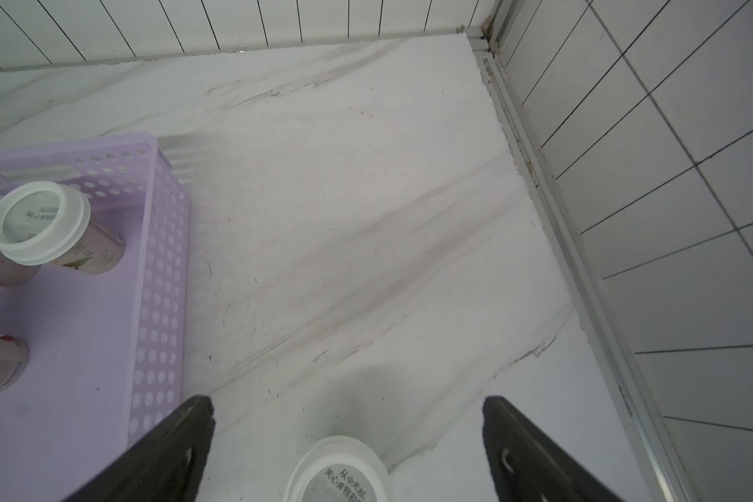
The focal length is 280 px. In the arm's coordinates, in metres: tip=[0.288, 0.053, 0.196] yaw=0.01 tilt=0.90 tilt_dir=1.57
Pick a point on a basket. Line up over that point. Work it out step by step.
Basket: at (95, 391)
Where the gripper would land: (346, 398)
Offset right in the image ≈ -0.232 m
Offset up in the image ≈ 0.003 m
Image right, in the arm's axes = (cos(yaw), sin(yaw)) = (cos(0.01), sin(0.01)) = (1.000, 0.010)
Image up, in the arm's axes = (-sin(yaw), cos(yaw)) = (-0.010, 1.000)
Move = offset right × image right + offset up × image up = -0.232 × (1.000, 0.010) + 0.003 × (-0.010, 1.000) = (-0.232, 0.001) m
New position = tip + move = (0.288, 0.053) + (-0.232, 0.001) = (0.056, 0.054) m
Distance to move = √((-0.232)² + 0.001²) = 0.232 m
Already lined up (within 0.02 m)? 0.232 ≥ 0.02, so no
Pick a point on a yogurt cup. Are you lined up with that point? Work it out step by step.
Yogurt cup: at (44, 227)
Where the gripper would land: (346, 398)
Offset right in the image ≈ -0.264 m
Offset up in the image ≈ 0.124 m
Image right, in the arm's axes = (cos(yaw), sin(yaw)) = (cos(0.01), sin(0.01)) = (1.000, 0.010)
Image up, in the arm's axes = (-sin(yaw), cos(yaw)) = (-0.010, 1.000)
Move = offset right × image right + offset up × image up = -0.264 × (1.000, 0.010) + 0.124 × (-0.010, 1.000) = (-0.265, 0.121) m
New position = tip + move = (0.288, 0.053) + (-0.265, 0.121) = (0.023, 0.174) m
Distance to move = √((-0.265)² + 0.121²) = 0.291 m
Lined up (within 0.02 m)? 0.291 ≥ 0.02, so no
